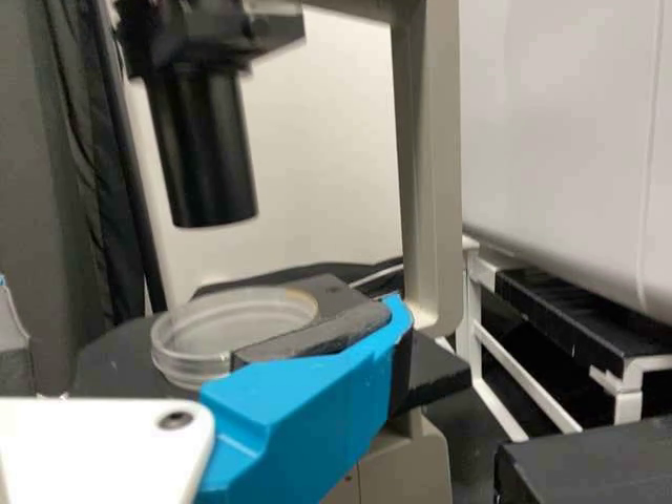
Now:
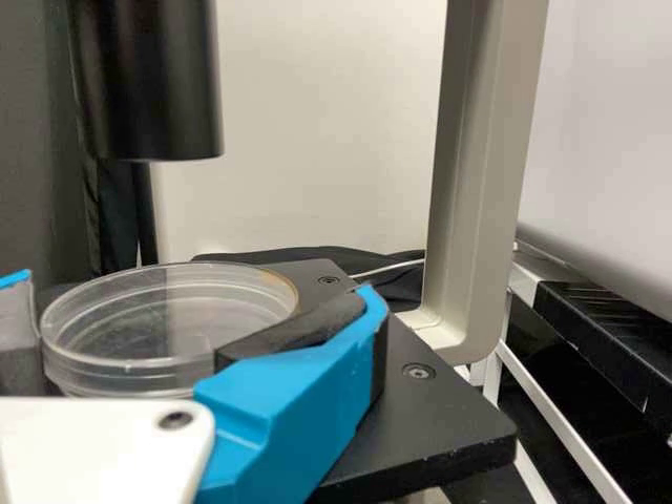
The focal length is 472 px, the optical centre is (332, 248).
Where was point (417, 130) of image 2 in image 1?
[387, 148]
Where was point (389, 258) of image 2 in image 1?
[376, 267]
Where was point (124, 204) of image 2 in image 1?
[128, 247]
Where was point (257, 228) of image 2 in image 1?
[253, 254]
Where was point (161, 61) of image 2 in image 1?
[219, 162]
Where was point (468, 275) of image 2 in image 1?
[433, 272]
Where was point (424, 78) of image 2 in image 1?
[388, 101]
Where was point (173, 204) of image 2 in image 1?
[173, 241]
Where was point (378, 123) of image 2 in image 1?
[351, 146]
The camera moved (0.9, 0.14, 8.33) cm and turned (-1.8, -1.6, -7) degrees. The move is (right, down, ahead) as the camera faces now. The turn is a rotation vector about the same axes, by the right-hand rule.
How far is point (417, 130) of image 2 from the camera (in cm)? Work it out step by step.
Same point in image 1: (387, 148)
Lens distortion: small
With the camera's turn undone = (387, 148) rotated by (1.8, 1.6, 7) degrees = (414, 140)
Shift in y = 140 - 130 = 10 px
Pixels from centre = 140 - 248 = -108 px
Depth = (focal length * move down - pixels from centre * move ahead) / shift = (472 * 0.14 - (-108) * 8.33) / 10 = (66.08 - (-899.64)) / 10 = 965.72 / 10 = 96.6 cm
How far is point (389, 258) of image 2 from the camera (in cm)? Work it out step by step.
Same point in image 1: (376, 267)
Lens distortion: small
With the camera's turn undone = (376, 267) rotated by (1.8, 1.6, 7) degrees = (388, 258)
Shift in x = 388 - 389 = -1 px, too small to triangulate
Depth ~ 87.2 cm
